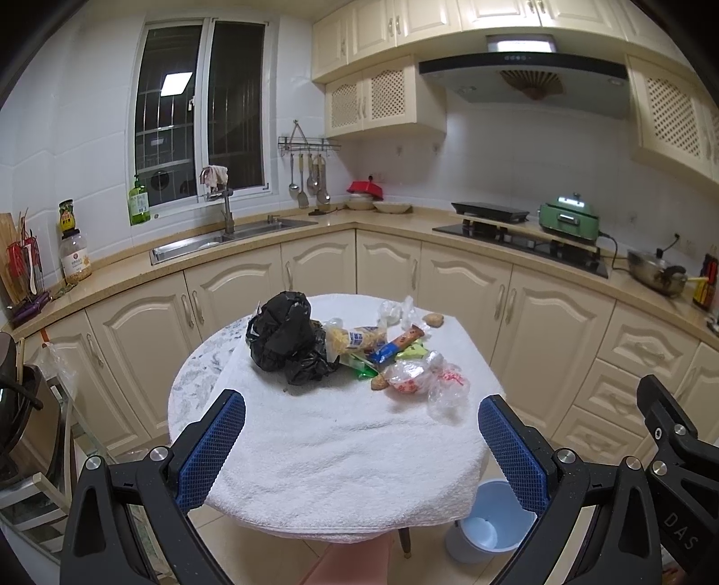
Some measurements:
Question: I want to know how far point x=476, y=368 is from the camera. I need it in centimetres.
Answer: 44.2

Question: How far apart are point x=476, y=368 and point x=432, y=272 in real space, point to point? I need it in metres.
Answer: 0.736

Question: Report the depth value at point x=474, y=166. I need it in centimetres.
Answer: 130.6

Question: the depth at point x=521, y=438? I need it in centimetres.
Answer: 8.6

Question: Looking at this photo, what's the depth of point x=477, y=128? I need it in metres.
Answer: 1.193

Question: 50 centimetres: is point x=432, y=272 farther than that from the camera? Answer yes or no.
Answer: Yes.

